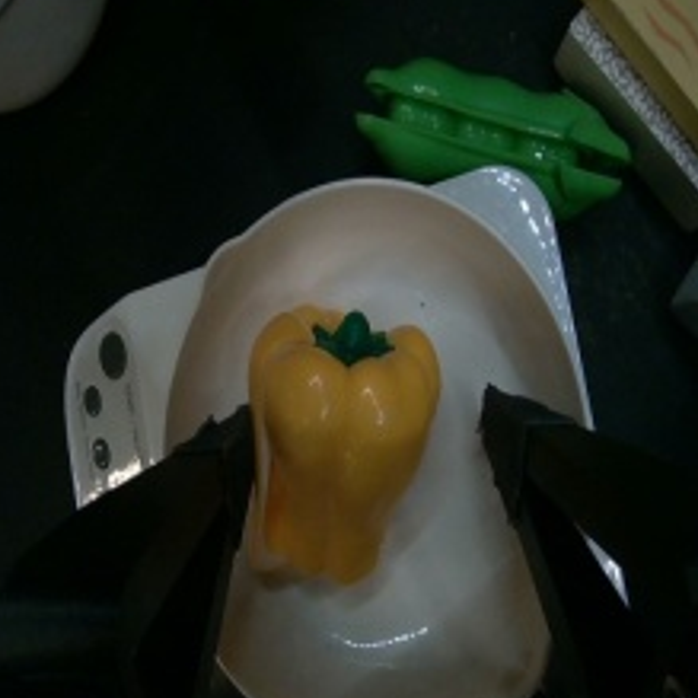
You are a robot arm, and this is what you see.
wooden block (x, y): (677,58)
pixel (600,419) distance to camera: 18.1 cm
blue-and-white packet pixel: No blue-and-white packet in view
